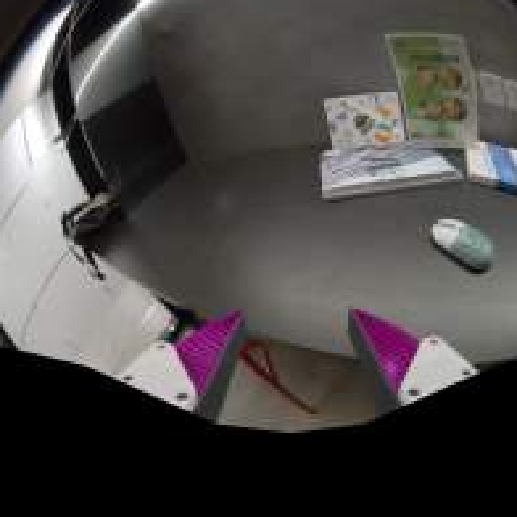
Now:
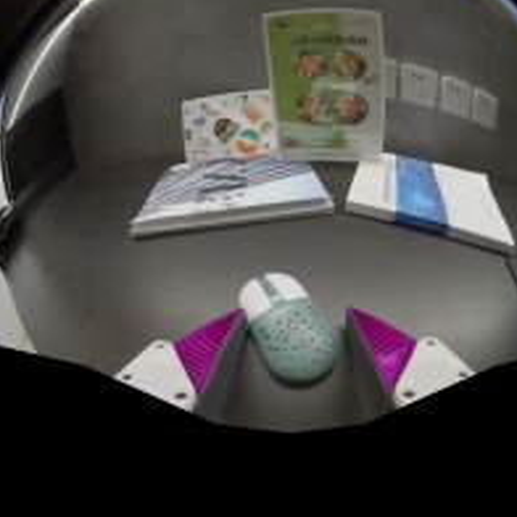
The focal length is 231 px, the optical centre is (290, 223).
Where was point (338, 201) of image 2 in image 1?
[462, 174]
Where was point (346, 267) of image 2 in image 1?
[480, 211]
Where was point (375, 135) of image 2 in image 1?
[472, 128]
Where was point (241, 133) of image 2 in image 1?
[377, 126]
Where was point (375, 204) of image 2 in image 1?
[485, 175]
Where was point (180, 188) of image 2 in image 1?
[347, 167]
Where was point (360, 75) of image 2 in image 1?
[458, 84]
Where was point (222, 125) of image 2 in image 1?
[362, 119]
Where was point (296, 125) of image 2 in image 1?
[421, 121]
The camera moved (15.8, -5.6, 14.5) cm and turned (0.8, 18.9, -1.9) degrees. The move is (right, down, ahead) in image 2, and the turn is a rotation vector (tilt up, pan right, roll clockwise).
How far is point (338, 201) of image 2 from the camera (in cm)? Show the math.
Match in image 1: (462, 174)
Lens distortion: too large to triangulate
Depth ≈ 35.2 cm
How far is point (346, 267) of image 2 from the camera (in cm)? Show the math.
Match in image 1: (480, 211)
Lens distortion: too large to triangulate
Depth ≈ 24.7 cm
